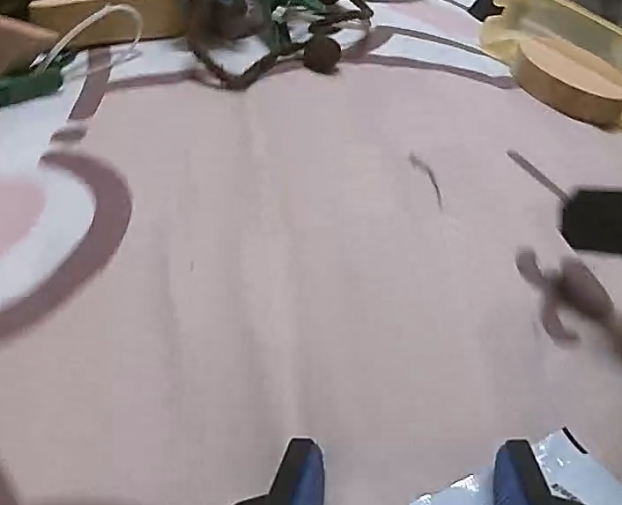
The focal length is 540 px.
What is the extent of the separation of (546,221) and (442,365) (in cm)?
7.7

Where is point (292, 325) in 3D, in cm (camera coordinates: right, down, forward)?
(-0.5, 1.8, 13.1)

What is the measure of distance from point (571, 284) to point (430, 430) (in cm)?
7.2

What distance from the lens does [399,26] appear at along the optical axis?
28.3cm

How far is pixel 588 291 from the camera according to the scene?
0.150 metres

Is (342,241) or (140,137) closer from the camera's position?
(342,241)

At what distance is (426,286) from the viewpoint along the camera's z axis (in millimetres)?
144

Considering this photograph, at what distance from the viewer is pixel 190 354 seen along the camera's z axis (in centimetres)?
12.2

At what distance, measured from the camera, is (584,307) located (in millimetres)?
145

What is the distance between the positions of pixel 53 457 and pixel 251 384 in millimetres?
48

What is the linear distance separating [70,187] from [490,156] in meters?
0.150

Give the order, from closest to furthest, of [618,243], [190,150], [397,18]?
[618,243]
[190,150]
[397,18]

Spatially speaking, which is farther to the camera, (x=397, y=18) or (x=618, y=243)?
(x=397, y=18)

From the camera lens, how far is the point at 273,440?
4.27 inches

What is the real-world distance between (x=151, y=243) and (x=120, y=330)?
0.097 feet

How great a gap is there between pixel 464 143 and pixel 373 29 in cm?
11.1

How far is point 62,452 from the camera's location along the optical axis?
10.1 cm

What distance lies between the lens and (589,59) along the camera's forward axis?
25.6 cm

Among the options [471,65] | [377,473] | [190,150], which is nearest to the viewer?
[377,473]

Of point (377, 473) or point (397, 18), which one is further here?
point (397, 18)

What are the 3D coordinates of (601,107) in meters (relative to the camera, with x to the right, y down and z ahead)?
(0.141, -0.077, 0.237)

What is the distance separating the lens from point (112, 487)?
97 mm

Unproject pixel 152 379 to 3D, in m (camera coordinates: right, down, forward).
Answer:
(-0.036, 0.027, 0.116)
